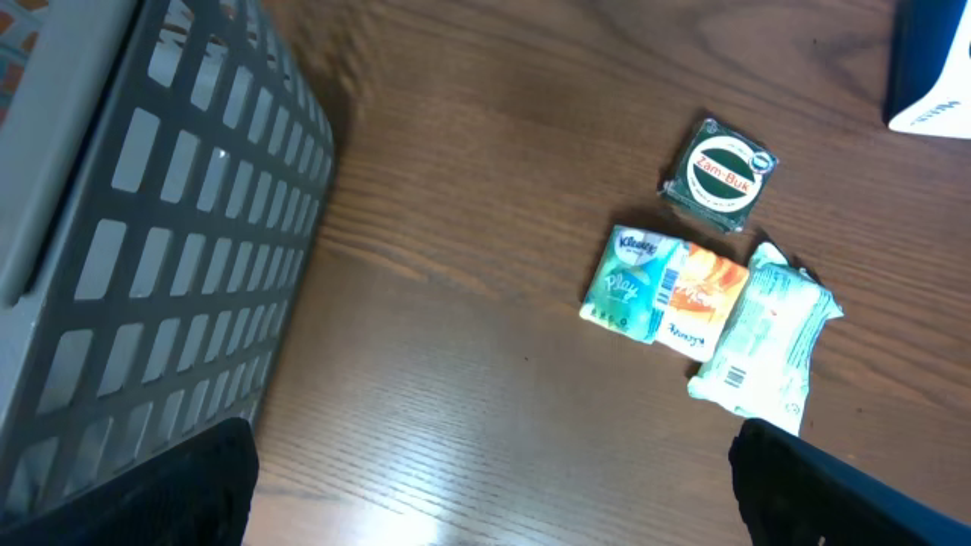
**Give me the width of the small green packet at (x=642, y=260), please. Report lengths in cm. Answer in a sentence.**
The true width of the small green packet at (x=642, y=260) is 5.4 cm.

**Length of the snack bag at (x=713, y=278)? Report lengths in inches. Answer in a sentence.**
Lengthwise, the snack bag at (x=713, y=278) comes in at around 2.9 in.

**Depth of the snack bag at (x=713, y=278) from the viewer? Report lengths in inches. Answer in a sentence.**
The depth of the snack bag at (x=713, y=278) is 13.8 in.

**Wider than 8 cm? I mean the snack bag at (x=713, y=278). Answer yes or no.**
No

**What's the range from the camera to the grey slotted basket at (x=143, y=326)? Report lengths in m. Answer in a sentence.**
The distance between the lens and the grey slotted basket at (x=143, y=326) is 0.188 m.

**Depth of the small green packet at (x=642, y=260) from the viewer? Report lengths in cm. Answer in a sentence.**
In this image, the depth of the small green packet at (x=642, y=260) is roughly 34.2 cm.

